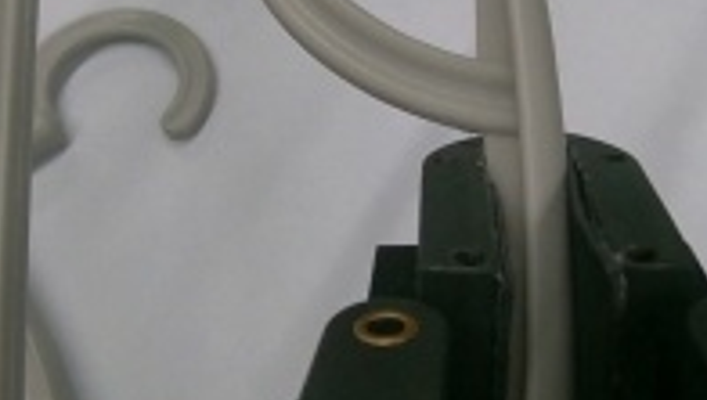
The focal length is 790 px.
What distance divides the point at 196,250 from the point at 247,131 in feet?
0.145

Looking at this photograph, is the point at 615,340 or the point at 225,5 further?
the point at 225,5

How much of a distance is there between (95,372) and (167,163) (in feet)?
0.226

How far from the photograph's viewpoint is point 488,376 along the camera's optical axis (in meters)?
0.075

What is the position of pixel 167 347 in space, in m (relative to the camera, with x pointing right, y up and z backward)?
(-0.053, -0.043, -0.239)

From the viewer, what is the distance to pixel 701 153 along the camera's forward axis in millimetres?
251

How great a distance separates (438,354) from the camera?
6.6 cm

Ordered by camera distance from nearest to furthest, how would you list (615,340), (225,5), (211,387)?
(615,340) → (211,387) → (225,5)

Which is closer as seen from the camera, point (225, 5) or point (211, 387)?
point (211, 387)

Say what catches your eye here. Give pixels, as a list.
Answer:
- light grey plastic clothes hanger (528, 196)

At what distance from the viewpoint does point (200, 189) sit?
0.260 metres

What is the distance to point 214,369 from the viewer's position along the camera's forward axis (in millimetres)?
235

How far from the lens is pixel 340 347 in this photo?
0.226ft

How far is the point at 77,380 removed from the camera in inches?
9.30

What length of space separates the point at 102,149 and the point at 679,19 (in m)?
0.208

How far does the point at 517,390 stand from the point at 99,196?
20.4 centimetres

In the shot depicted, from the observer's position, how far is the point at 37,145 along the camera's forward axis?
26.7 cm

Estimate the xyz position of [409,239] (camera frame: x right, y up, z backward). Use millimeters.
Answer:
(18, -12, -246)
